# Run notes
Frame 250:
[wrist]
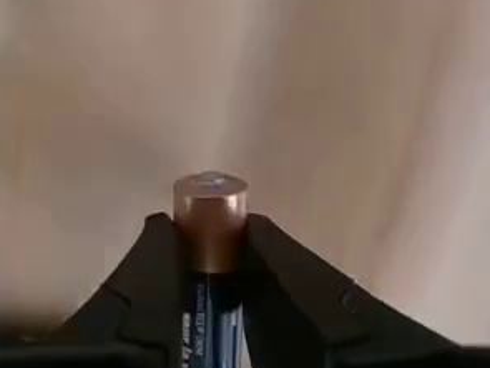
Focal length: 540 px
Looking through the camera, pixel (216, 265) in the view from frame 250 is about 0.096 metres away.
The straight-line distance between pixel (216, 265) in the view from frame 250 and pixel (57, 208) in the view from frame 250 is 0.058 metres.
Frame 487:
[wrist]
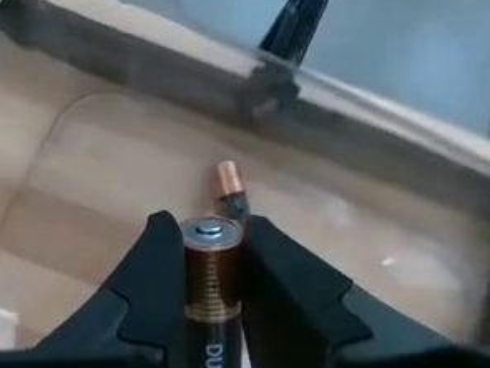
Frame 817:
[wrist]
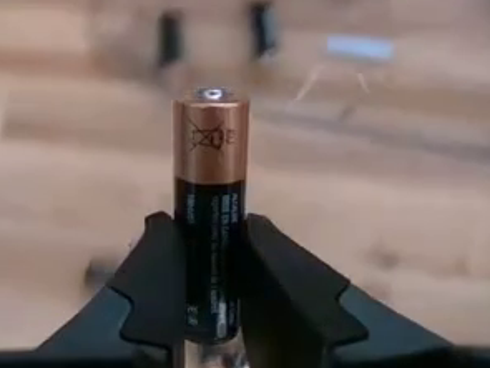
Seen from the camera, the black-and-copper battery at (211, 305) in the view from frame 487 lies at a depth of 0.095 metres.
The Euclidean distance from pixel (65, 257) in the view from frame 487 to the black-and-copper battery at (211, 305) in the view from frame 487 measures 0.174 metres.
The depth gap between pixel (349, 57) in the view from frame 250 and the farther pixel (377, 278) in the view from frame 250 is 0.024 metres.
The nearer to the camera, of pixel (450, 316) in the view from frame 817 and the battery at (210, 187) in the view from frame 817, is the battery at (210, 187) in the view from frame 817.
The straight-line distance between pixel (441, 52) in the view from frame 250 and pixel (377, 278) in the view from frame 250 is 0.059 metres.
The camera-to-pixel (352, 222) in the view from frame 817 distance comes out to 0.338 metres.
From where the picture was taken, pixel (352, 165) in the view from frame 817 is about 0.339 metres away.
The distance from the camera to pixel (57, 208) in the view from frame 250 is 0.134 metres.
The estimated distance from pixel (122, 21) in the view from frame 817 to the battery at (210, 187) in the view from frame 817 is 0.271 metres.
